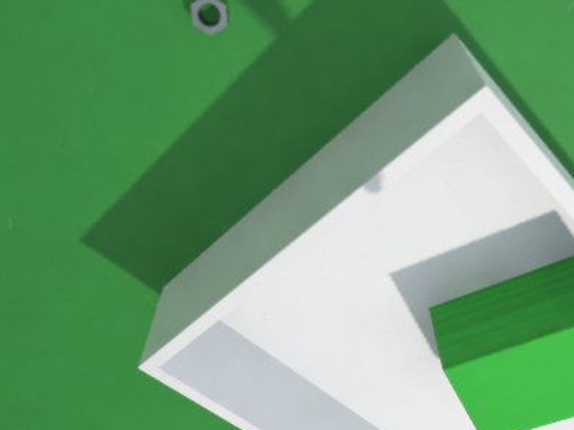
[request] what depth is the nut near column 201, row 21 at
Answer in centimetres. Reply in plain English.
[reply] Its depth is about 17.4 cm.
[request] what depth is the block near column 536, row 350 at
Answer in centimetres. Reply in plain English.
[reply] Its depth is about 19.6 cm.
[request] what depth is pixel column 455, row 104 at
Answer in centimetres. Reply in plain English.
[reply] Its depth is about 14.6 cm.
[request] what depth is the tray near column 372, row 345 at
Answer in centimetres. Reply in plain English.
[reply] Its depth is about 24.3 cm.
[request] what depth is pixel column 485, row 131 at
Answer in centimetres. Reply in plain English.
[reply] Its depth is about 18.9 cm.
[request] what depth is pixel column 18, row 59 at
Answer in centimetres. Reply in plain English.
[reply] Its depth is about 18.7 cm.
